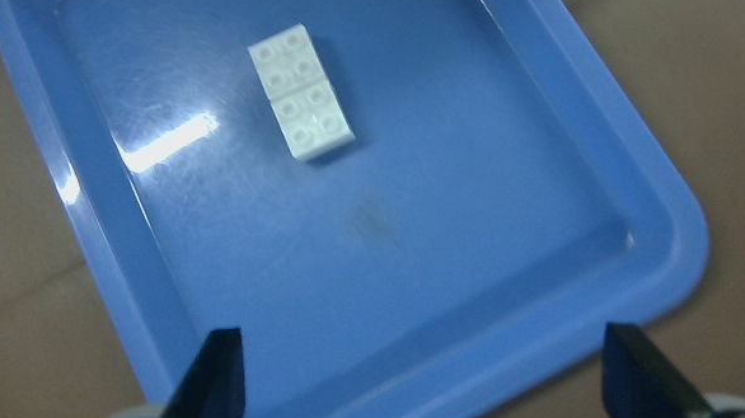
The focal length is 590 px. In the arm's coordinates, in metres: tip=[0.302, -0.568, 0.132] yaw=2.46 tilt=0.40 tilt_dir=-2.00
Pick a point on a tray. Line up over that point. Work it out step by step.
Tray: pixel (412, 275)
Where the gripper would land: (432, 316)
Offset right in the image ≈ -0.009 m
Offset up in the image ≈ 0.020 m
Image right, in the arm's axes = (cos(yaw), sin(yaw)) = (cos(2.46), sin(2.46)) = (-0.777, 0.630)
Image up, in the arm's axes = (-sin(yaw), cos(yaw)) = (-0.630, -0.777)
Move = offset right × image right + offset up × image up = -0.009 × (-0.777, 0.630) + 0.020 × (-0.630, -0.777) = (-0.006, -0.021) m
New position = tip + move = (0.302, -0.568) + (-0.006, -0.021) = (0.296, -0.589) m
Length of the move = √((-0.006)² + (-0.021)²) = 0.022 m
Lined up before moving (within 0.02 m)? 0.022 ≥ 0.02, so no
